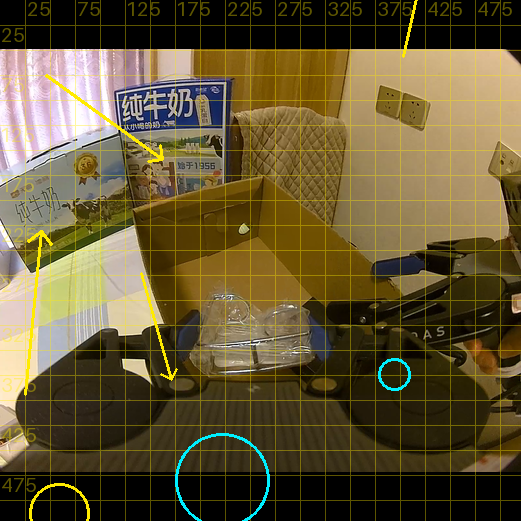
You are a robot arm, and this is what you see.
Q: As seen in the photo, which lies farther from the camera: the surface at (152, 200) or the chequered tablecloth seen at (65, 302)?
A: The surface at (152, 200).
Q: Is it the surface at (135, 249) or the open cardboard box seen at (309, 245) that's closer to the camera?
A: The open cardboard box seen at (309, 245).
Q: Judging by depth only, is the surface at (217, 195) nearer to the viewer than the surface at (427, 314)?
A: No.
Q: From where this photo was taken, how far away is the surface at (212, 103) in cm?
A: Approx. 35.7 cm.
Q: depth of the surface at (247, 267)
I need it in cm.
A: Approx. 40.6 cm.
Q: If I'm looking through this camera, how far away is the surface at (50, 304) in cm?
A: Approx. 30.8 cm.
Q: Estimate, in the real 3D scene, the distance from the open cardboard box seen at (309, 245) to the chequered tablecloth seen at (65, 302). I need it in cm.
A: Approx. 41.0 cm.
